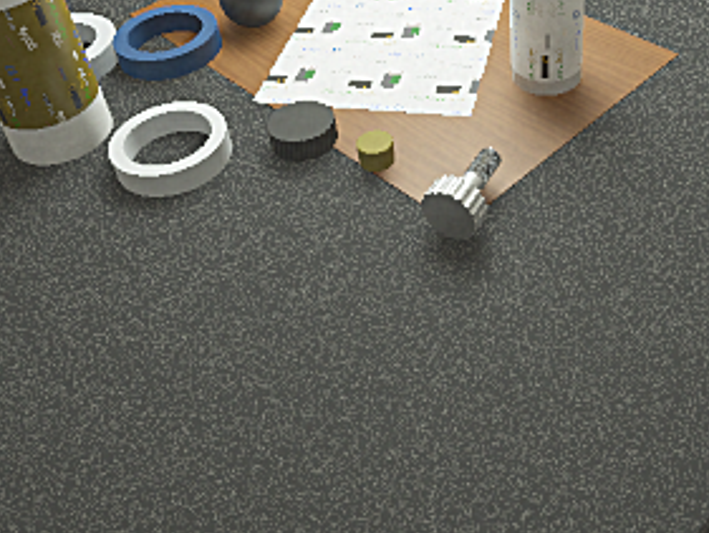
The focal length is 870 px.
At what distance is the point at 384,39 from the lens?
0.874 metres

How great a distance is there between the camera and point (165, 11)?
92.1 centimetres

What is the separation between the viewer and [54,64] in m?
0.744

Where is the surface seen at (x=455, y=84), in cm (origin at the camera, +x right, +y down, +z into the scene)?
(9.5, -17.1, 80.6)

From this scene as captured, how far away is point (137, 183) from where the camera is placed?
751mm

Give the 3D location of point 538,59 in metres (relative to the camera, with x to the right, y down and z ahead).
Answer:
(0.164, -0.183, 0.750)

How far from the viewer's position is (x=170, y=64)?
0.862m

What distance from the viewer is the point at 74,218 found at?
753 millimetres

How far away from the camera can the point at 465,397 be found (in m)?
0.578

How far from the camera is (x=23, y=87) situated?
0.745 meters

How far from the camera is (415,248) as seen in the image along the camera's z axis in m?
0.673
